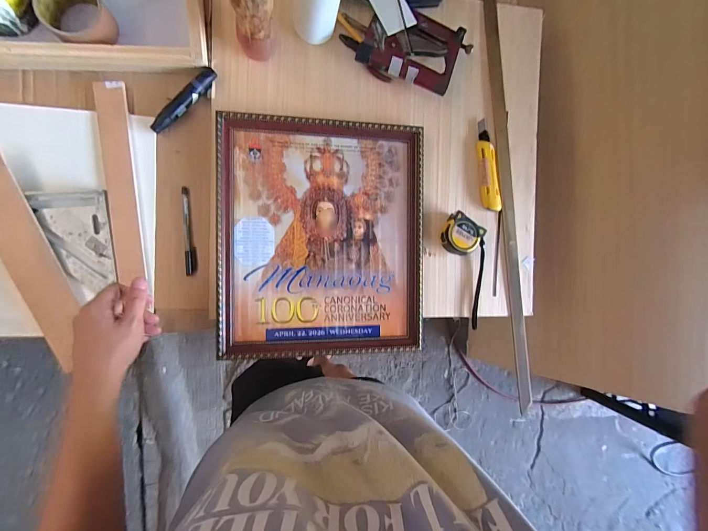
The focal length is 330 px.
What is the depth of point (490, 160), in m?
0.602
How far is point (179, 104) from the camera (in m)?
0.509
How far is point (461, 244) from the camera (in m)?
0.575
